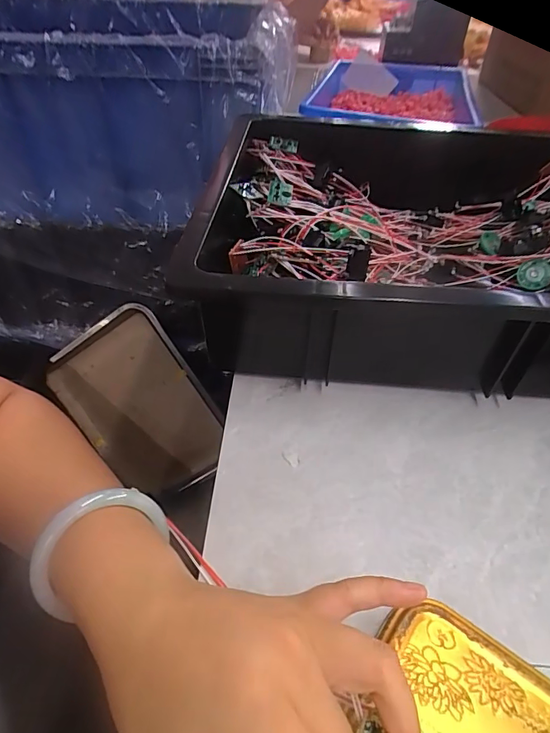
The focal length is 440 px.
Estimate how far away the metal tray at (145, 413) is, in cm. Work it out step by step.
Edges: (87, 330), (195, 483)
True span ~ 35.4 cm
Span in pixels = sqrt((195 - 87)**2 + (483 - 330)**2) = 187 px
Distance = focal length * true span / span in pixels = 440 * 35.4 / 187 = 83.3 cm
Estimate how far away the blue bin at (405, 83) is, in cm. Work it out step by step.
Edges: (299, 105), (478, 116)
True span ~ 27.8 cm
Span in pixels = sqrt((478 - 299)**2 + (116 - 105)**2) = 179 px
Distance = focal length * true span / span in pixels = 440 * 27.8 / 179 = 68.3 cm
